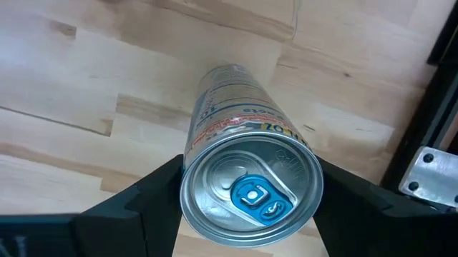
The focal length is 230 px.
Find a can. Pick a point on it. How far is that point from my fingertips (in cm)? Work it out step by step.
Where the fingertips would meet: pixel (250, 167), depth ≈ 10.9 cm
Can: pixel (252, 188), depth ≈ 8.5 cm
Forward = object depth - fingertip depth = 8.5 - 10.9 = -2.4 cm
Right of the fingertips ≈ -0.2 cm
Down from the fingertips ≈ 0.4 cm
Straight-line distance = √(forward² + right² + down²) = √((-2.4)² + (-0.2)² + 0.4²) = 2.4 cm
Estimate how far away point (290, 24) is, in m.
0.205
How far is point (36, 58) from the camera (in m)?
0.199
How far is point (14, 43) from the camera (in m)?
0.195
